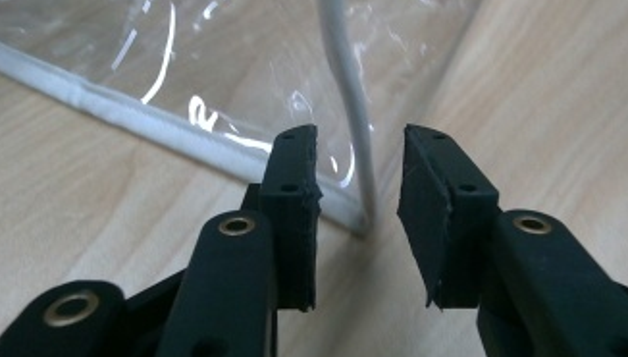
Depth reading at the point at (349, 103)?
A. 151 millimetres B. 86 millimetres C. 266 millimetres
A. 151 millimetres
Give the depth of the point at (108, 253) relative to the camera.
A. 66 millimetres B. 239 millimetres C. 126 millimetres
C. 126 millimetres
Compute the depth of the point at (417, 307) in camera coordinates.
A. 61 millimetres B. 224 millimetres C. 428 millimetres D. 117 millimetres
D. 117 millimetres
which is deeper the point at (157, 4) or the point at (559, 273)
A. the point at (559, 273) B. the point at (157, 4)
B. the point at (157, 4)
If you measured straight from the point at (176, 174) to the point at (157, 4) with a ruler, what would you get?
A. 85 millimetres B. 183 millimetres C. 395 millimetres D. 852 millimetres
A. 85 millimetres
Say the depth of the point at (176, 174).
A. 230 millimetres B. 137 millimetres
B. 137 millimetres
